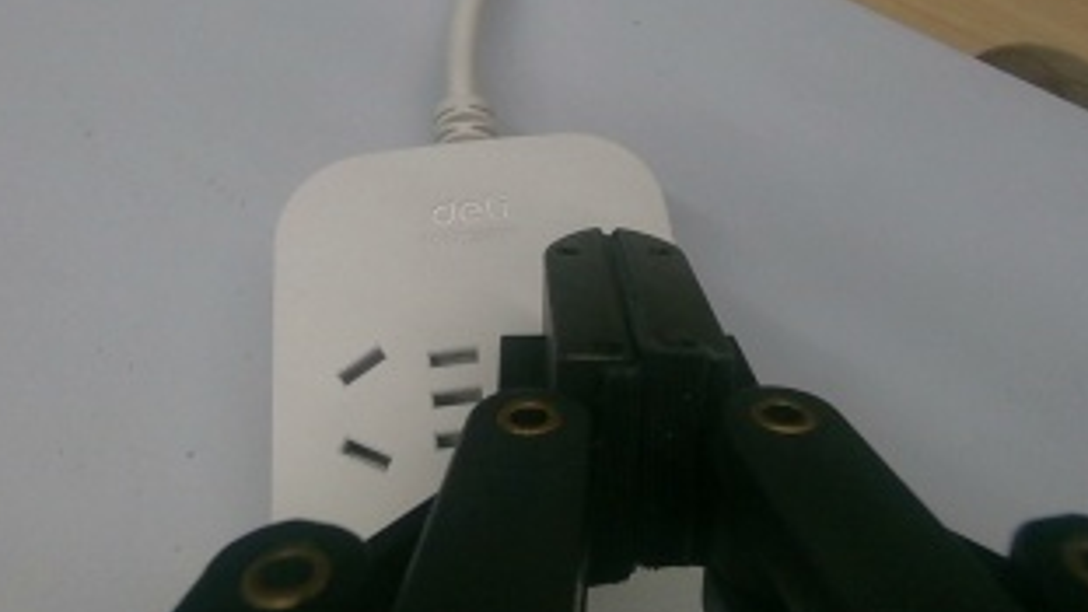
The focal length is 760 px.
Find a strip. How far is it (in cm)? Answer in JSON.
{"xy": [365, 292], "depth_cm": 12.4}
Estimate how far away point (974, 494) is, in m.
0.143
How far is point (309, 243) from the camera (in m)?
0.128
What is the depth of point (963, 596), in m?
0.048
